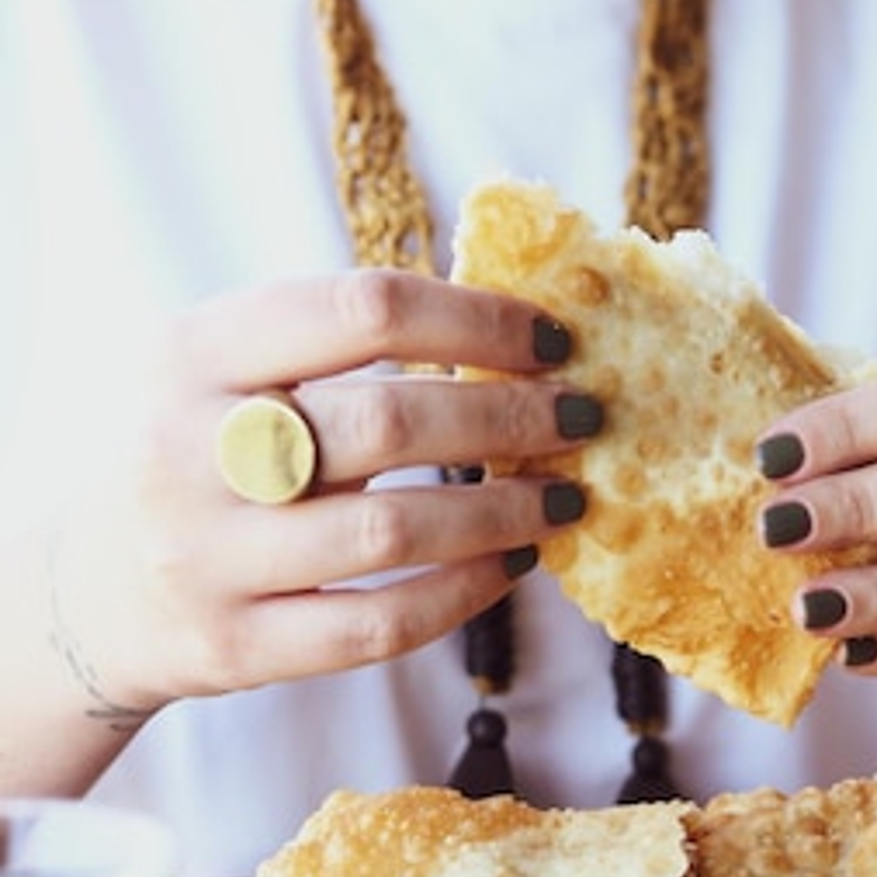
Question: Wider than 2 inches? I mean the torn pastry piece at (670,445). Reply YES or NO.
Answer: YES

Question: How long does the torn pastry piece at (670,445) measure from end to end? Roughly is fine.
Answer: 15 centimetres or so.

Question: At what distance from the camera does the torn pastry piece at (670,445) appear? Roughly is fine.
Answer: Estimated at 89 centimetres.

